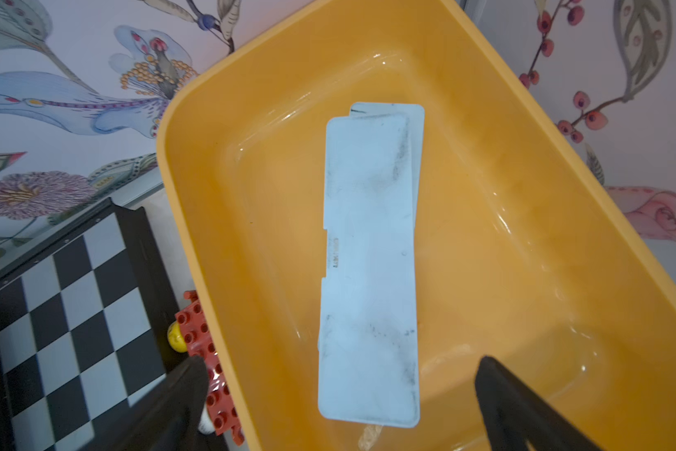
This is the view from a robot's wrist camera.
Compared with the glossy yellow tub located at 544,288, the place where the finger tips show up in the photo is lower.
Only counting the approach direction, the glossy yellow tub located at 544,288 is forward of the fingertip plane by 10.8 cm.
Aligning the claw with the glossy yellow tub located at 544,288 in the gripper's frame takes 15.6 cm right and 5.3 cm down.
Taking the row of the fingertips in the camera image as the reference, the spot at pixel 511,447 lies below it.
